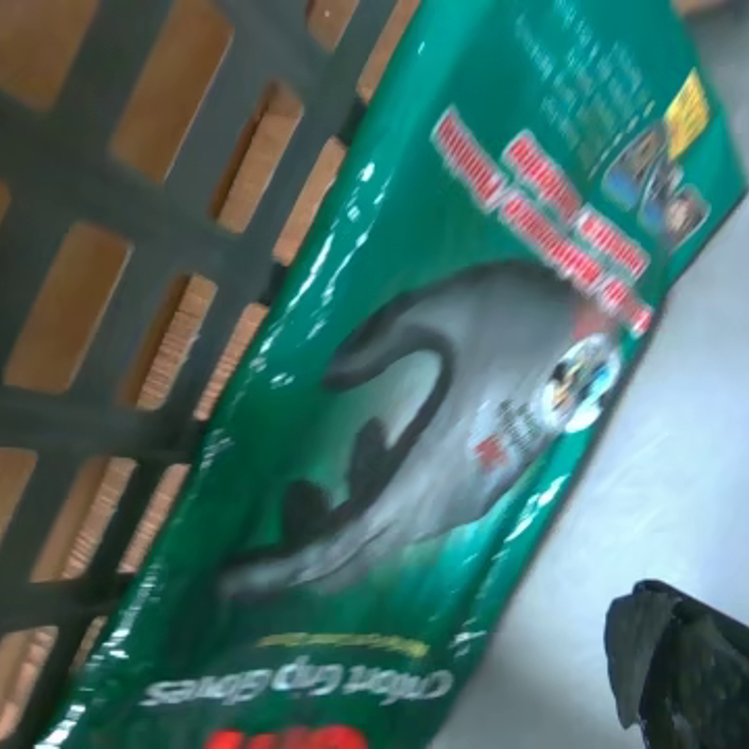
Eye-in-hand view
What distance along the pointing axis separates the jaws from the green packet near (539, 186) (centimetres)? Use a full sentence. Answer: Only counting the approach direction, the green packet near (539, 186) is forward of the fingertip plane by 8.6 centimetres.
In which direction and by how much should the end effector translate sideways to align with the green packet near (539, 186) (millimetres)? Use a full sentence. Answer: To be in line with the green packet near (539, 186), the fingertips should slide 55 millimetres to the right.
